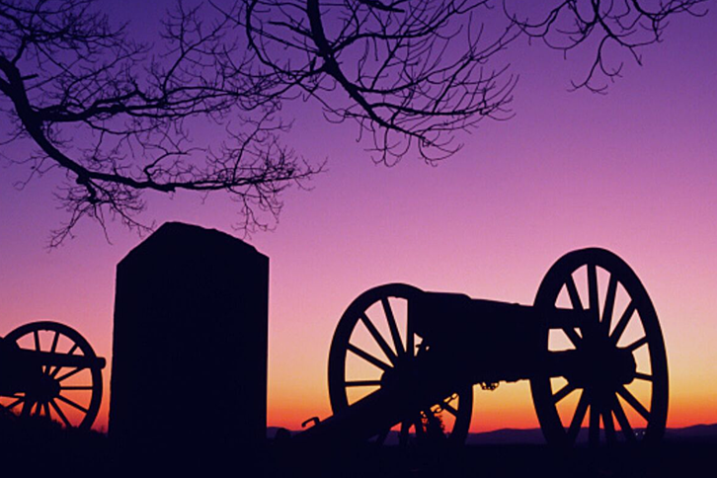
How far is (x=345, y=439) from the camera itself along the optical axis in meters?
6.22

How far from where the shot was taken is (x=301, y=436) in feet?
19.8

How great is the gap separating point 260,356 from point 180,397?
21.9 inches

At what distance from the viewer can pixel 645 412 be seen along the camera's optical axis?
23.8 ft

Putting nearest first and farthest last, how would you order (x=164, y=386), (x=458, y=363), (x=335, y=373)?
(x=164, y=386), (x=458, y=363), (x=335, y=373)

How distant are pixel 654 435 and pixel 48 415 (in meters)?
8.12

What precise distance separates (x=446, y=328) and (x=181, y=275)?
2.33 meters

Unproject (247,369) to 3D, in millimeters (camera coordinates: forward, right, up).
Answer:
(5511, -666, -784)

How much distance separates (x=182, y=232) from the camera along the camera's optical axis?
18.1 feet

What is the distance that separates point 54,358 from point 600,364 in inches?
308

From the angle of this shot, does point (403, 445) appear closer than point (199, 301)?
No

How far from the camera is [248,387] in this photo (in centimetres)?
552

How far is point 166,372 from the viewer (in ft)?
17.5

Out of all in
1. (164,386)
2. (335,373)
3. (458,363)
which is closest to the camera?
(164,386)

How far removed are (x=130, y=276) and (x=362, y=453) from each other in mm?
2390

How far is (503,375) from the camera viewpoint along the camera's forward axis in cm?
684

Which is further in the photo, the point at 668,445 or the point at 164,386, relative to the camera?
the point at 668,445

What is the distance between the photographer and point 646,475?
632 centimetres

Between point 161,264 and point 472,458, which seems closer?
point 161,264

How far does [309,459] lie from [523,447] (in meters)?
2.70

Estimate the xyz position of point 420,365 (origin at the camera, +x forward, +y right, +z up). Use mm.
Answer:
(6865, 458, -943)

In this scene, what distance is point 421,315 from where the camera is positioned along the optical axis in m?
7.05

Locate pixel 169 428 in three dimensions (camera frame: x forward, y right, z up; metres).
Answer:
(5.33, -1.10, -1.10)
